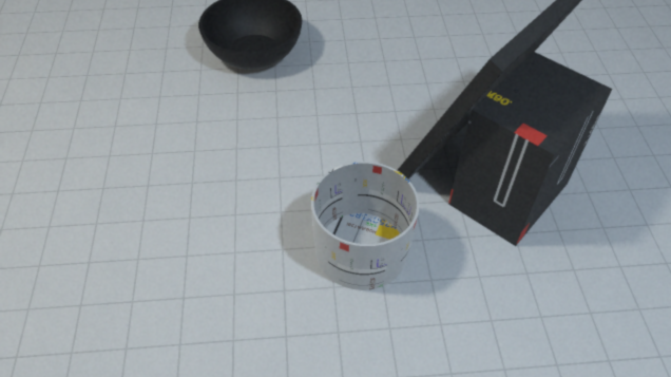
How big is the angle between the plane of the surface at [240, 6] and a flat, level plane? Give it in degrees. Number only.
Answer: 70
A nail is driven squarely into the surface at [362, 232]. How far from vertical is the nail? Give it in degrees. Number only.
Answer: 0
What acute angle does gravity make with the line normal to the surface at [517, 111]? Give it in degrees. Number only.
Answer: 0
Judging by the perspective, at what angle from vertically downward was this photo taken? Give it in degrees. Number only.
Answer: 40
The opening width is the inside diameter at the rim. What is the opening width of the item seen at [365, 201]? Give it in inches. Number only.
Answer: 2.5
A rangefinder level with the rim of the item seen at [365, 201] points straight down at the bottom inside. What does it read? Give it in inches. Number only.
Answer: 2.0
